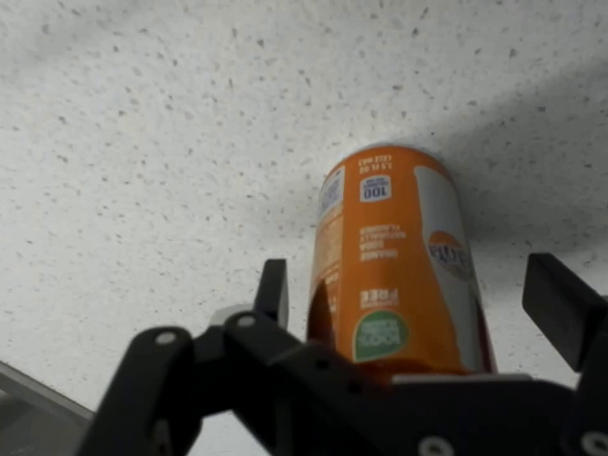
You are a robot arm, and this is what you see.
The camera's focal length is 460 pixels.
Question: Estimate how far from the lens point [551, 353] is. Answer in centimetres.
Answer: 26.8 cm

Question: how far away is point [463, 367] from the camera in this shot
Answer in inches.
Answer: 4.6 in

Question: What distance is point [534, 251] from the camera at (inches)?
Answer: 8.3 in

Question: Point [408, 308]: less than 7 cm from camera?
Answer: no

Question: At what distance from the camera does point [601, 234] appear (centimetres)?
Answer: 20.1 cm

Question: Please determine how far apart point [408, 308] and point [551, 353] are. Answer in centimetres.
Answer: 19.2 cm

